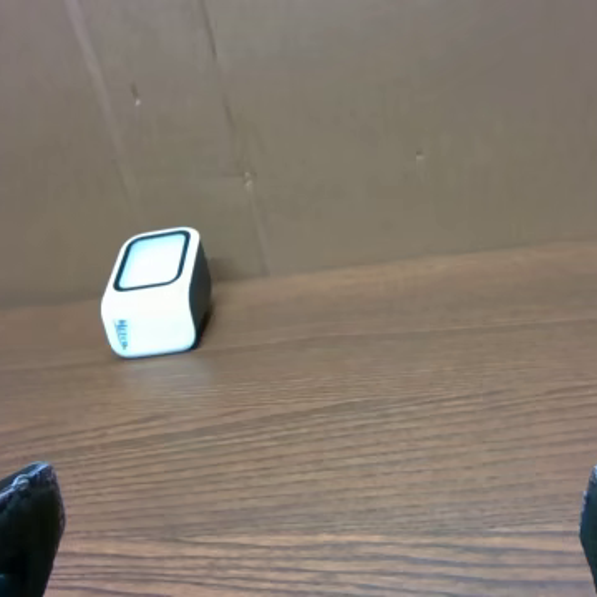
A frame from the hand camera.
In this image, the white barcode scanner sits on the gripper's left.
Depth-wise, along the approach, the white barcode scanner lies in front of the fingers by 39.8 cm.
